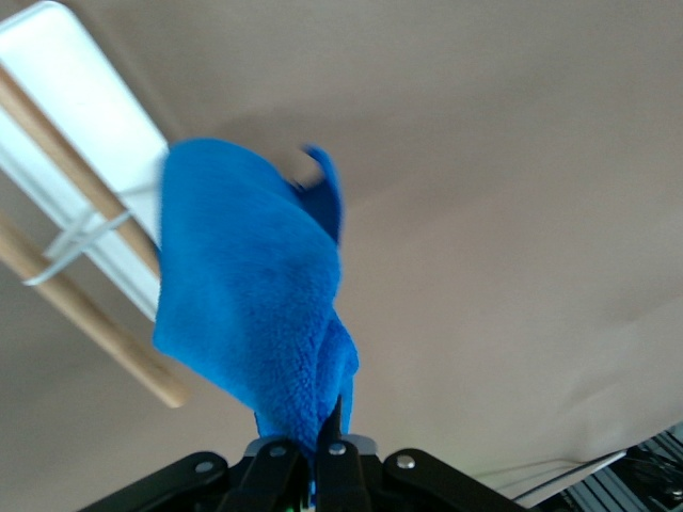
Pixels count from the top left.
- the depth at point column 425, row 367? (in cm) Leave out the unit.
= 50.5
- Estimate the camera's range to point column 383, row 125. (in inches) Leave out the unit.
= 14.3
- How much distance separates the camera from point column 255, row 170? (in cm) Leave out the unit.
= 21.5
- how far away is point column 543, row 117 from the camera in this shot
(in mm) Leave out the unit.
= 403
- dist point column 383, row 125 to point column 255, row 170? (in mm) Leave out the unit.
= 185
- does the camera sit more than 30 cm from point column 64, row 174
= no
